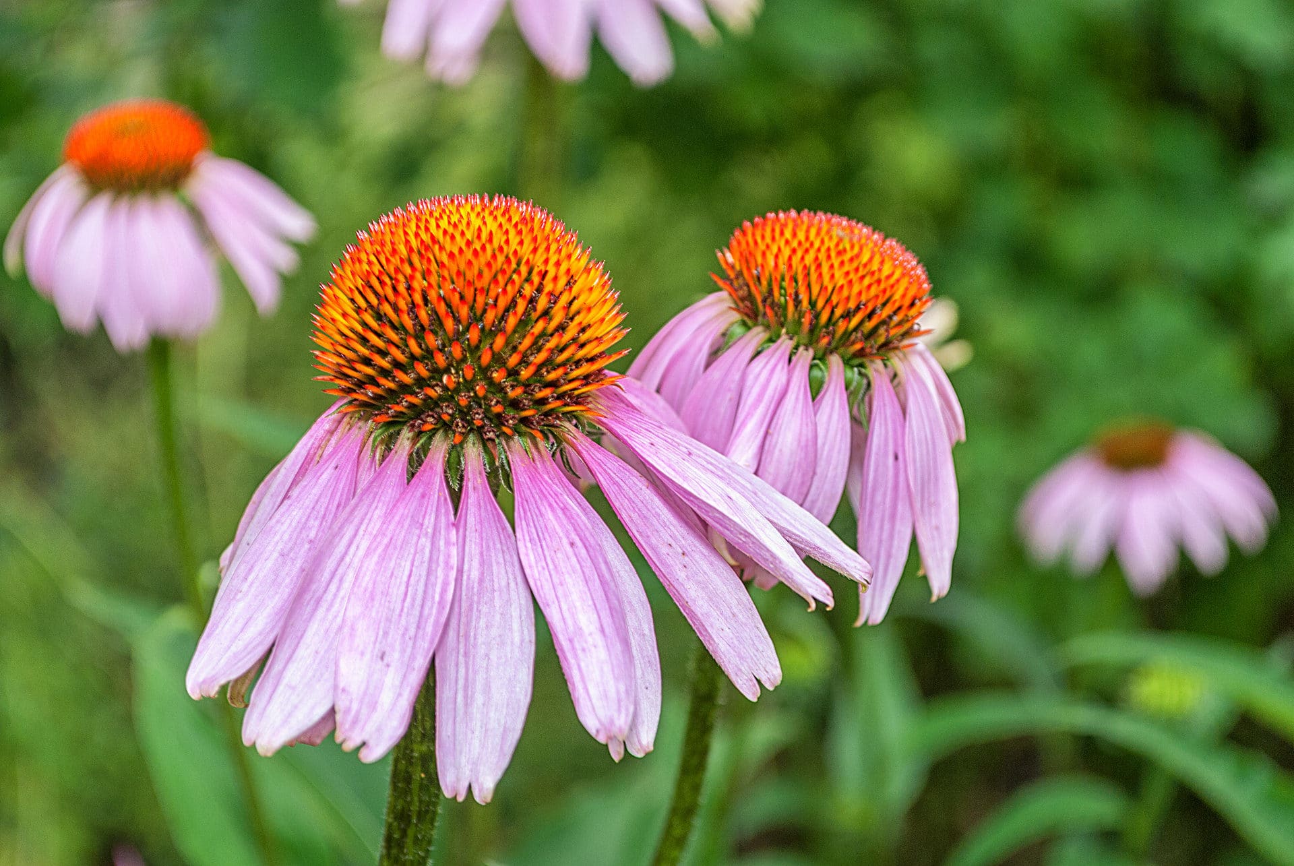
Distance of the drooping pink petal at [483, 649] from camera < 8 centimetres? no
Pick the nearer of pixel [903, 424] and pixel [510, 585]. pixel [510, 585]
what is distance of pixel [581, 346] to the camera ~21.7 centimetres
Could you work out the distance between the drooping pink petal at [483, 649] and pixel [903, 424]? ~7.1 centimetres
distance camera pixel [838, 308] ~22.2 centimetres
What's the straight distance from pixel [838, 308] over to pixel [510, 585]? ~6.3 centimetres
